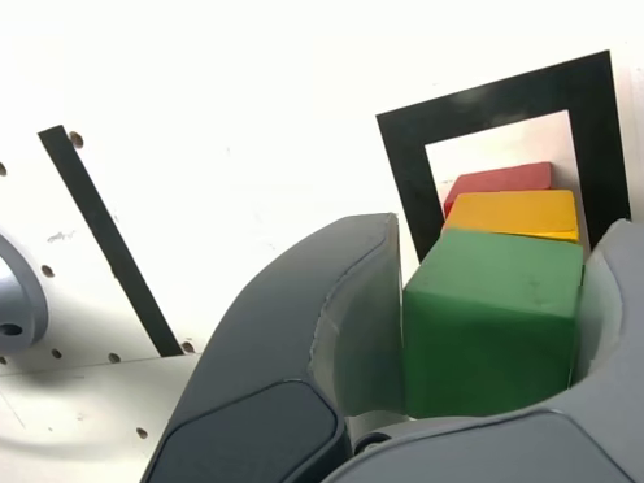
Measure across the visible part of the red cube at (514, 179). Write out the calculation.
Actual size ≈ 4.6 cm
Endpoints: (445, 198), (553, 169)
Size in the image = √((553 - 445)² + (198 - 169)²) = 112 px
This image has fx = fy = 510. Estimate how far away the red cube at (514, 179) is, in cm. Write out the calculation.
Distance = focal length · actual size / size in the image = 510 · 4.6 / 112 = 20.9 cm
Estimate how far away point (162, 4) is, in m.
0.229
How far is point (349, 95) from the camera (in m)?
0.225
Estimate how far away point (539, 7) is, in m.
0.192
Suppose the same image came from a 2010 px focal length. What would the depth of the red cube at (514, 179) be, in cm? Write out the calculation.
Distance = focal length · actual size / size in the image = 2010 · 4.6 / 112 = 82.6 cm
